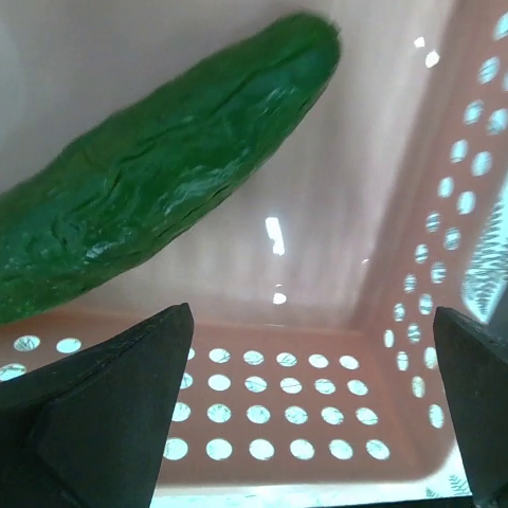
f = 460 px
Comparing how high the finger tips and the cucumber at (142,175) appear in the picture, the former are lower.
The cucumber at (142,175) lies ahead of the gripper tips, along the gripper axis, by 1.1 in.
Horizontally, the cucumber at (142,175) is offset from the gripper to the left.
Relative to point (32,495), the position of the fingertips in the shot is higher.
